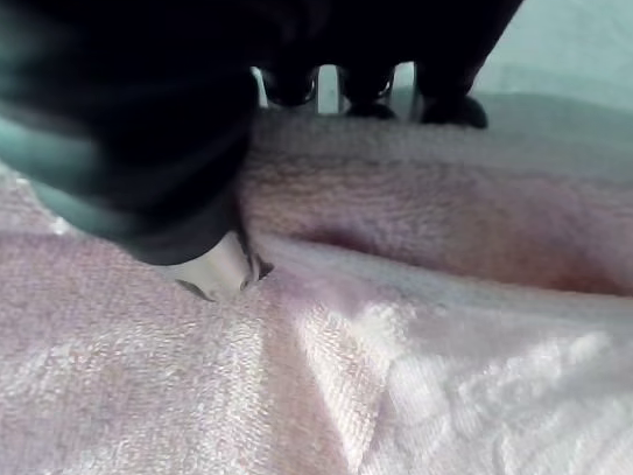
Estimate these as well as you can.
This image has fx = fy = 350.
### Are the camera and pixel (164, 451) separated by more than 0.2 m?
Nope

### how far is pixel (511, 371) from pixel (526, 337) in real life
Tell me briefly.
Roughly 0.013 m in a straight line.

### Is pixel (499, 462) more in the foreground than pixel (465, 105)?
Nope

### How far from the camera would you say pixel (568, 343) is? Tell me briefly.
Roughly 0.124 m.

### Find the distance between pixel (511, 371) and the camera. Tell me briefly.
The camera is 0.124 m from pixel (511, 371).

### Does the gap between the lens and pixel (526, 337) exceed 0.08 m?
Yep

### Quick check: how far is pixel (465, 105) from pixel (499, 462)? Tell me briefly.
About 0.125 m.

